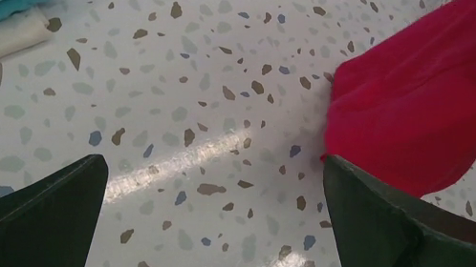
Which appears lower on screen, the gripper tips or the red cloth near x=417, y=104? The gripper tips
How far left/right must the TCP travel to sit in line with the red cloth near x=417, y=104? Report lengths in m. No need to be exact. 0.15 right
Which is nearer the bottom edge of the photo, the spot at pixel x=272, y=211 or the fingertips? The spot at pixel x=272, y=211
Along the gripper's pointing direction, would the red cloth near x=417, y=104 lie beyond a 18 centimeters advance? No
